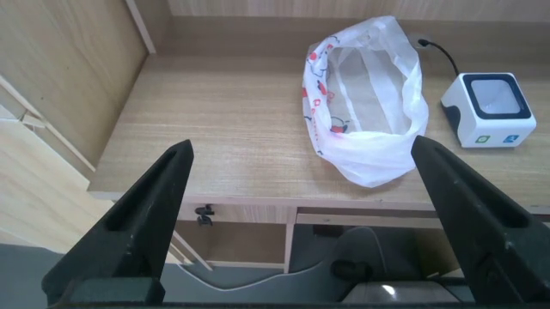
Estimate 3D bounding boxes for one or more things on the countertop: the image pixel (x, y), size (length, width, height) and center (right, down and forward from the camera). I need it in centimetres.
1. white plastic bag: [365, 108]; [34.8, 19.7, 9.4]; [14.8, -11.2, 48.0] cm

